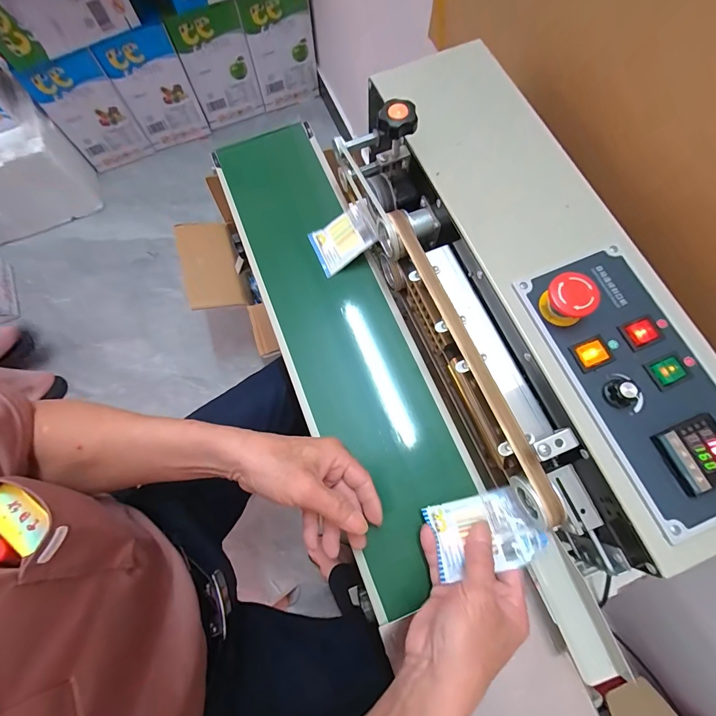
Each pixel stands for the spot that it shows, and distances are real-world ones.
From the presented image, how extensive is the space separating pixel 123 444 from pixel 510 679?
0.432 metres

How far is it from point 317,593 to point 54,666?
2.729ft

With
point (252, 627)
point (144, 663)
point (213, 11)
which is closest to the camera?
point (144, 663)

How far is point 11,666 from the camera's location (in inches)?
7.23

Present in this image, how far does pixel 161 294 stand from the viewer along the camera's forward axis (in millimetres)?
1155

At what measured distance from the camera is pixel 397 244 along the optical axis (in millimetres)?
394

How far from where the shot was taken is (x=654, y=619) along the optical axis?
88.1 cm

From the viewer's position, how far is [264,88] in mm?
1268

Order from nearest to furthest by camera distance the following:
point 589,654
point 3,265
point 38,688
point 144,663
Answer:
point 38,688
point 144,663
point 589,654
point 3,265

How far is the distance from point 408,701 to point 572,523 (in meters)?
0.185

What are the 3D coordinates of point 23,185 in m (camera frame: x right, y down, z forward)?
(-1.002, -0.517, 1.090)

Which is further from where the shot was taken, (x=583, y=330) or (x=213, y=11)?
(x=213, y=11)

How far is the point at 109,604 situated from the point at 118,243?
129.2 centimetres

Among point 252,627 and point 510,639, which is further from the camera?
point 252,627

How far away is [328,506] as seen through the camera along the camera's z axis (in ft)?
1.029

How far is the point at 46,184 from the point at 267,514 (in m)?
1.184

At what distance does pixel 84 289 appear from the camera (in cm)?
121.8

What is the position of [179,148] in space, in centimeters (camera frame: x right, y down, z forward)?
(-66.1, -77.3, 134.3)

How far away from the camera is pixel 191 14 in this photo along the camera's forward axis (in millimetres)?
1064

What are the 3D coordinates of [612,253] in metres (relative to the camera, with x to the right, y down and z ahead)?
(0.232, -0.095, 0.331)

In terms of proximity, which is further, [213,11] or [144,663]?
[213,11]

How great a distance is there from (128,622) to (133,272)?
120.7 centimetres

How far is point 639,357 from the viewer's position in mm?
302
